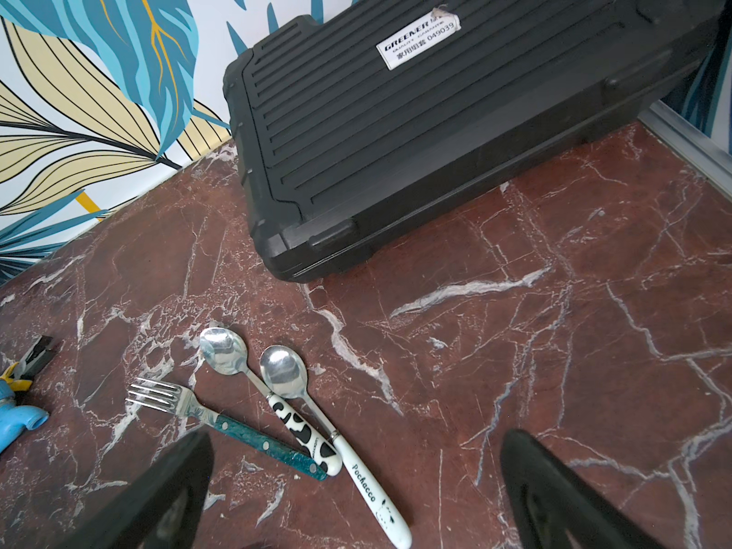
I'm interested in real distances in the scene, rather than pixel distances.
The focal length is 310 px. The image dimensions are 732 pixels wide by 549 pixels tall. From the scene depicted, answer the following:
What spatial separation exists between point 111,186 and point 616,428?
2.139 feet

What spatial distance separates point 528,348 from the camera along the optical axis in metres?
0.234

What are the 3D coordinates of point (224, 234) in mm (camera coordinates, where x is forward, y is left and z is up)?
(371, 175, 45)

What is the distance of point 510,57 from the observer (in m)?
0.233

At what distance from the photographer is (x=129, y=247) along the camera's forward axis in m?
0.421

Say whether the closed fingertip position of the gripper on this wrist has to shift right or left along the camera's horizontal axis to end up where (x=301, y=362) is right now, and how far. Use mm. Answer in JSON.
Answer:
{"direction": "left", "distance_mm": 55}

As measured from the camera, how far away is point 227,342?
289 mm

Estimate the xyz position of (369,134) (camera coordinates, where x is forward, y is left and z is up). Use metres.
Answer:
(0.250, -0.003, 0.107)

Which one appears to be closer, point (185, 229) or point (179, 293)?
point (179, 293)

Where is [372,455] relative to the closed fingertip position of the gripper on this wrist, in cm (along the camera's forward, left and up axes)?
(14.5, -0.8, -8.2)

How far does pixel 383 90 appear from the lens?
0.262 metres

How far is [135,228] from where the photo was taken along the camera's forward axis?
43.2cm

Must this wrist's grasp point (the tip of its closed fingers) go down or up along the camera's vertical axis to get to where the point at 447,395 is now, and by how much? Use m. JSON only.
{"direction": "down", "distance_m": 0.037}

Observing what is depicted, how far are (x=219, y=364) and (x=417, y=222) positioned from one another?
0.223 metres

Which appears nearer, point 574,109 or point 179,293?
point 574,109

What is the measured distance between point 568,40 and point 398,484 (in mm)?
321

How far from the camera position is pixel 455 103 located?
23.4cm

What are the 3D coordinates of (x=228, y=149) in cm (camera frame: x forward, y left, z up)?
(42.6, 19.5, 16.5)

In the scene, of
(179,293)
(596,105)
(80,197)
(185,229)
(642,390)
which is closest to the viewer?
(642,390)

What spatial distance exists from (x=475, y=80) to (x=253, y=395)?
31.4 centimetres

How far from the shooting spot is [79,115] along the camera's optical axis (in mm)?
379

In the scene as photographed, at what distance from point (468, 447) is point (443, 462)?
0.021 m

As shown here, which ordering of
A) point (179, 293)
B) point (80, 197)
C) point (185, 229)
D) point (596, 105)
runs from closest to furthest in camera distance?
point (596, 105), point (179, 293), point (185, 229), point (80, 197)

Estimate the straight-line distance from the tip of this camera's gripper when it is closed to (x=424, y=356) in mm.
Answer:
166

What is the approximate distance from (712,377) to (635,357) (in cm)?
3.7

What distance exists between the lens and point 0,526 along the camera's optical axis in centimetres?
32.4

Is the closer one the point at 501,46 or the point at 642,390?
the point at 642,390
